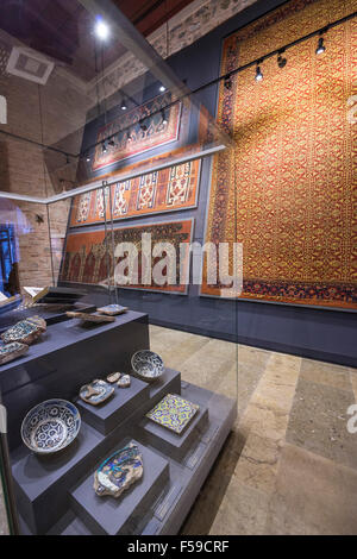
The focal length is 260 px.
what depth is the ceramic tile at column 174, row 413 at
A rough figure will do.
I'd estimate 1152 millimeters.
Along the viewing direction, how far away is the broken ceramic fragment at column 119, row 471? A rough figure will do.
Close to 861 millimeters.
In the real world, how wide is the blue and white ceramic bowl at column 50, row 426? A rough figure will do.
222 millimeters wide.
Measure the width of the ceramic tile at column 174, row 413 from the image. A rough figure will do.
239 millimeters, roughly.
Give me a length estimate for the broken ceramic fragment at column 119, row 471. A rough figure will do.
204 millimeters.
